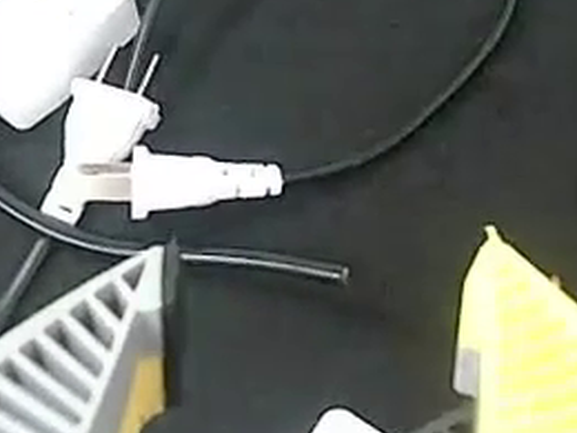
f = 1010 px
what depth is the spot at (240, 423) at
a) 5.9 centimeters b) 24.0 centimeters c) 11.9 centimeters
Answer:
b
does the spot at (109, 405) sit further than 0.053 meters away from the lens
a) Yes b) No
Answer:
a
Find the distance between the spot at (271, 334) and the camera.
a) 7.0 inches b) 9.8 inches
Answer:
b
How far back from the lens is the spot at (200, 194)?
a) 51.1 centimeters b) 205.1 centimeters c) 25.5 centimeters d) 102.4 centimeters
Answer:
c
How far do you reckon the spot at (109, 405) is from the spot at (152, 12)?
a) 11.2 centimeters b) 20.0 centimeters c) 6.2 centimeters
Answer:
b
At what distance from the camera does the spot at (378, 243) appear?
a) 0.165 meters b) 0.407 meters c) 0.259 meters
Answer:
c
